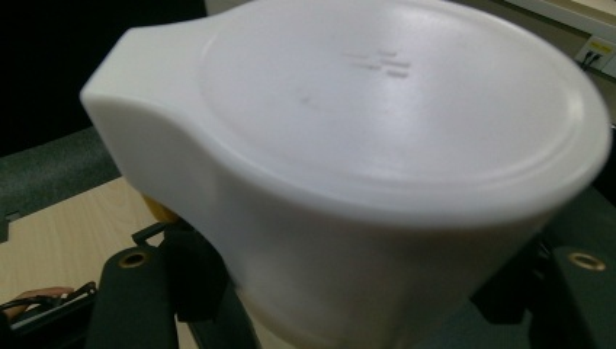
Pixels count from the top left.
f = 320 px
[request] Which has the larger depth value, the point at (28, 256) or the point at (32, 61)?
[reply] The point at (32, 61)
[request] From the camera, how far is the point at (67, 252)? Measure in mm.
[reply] 473 millimeters
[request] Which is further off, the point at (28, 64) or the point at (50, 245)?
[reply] The point at (28, 64)
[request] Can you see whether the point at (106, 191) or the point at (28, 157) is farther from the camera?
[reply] The point at (28, 157)
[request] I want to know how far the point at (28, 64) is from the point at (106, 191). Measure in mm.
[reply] 919 millimeters
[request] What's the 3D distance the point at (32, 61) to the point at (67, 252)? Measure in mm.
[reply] 1005 millimeters
